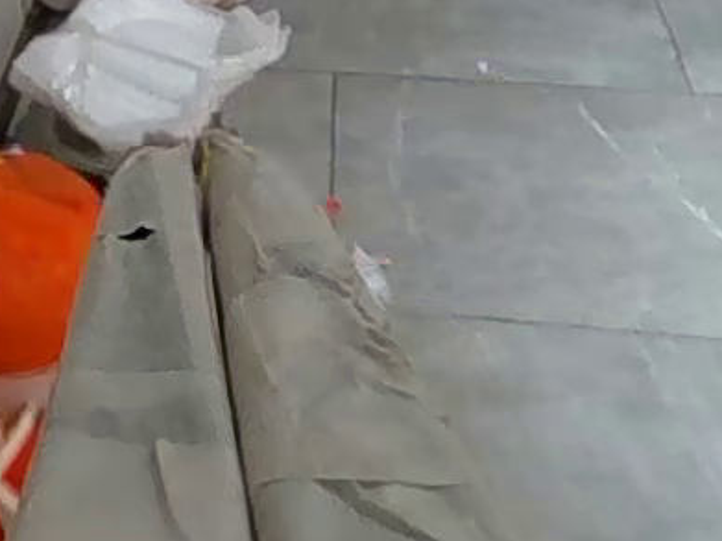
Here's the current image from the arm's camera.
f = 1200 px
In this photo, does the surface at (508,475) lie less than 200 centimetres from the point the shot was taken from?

yes

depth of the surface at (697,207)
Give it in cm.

The surface at (697,207) sits about 129.5 centimetres away.

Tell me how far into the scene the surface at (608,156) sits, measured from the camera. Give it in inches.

That's 53.2 inches.

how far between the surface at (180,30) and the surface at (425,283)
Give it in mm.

Around 360 millimetres.

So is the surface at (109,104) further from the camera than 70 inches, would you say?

no

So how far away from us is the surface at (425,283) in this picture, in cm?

I'd say 117.2 centimetres.

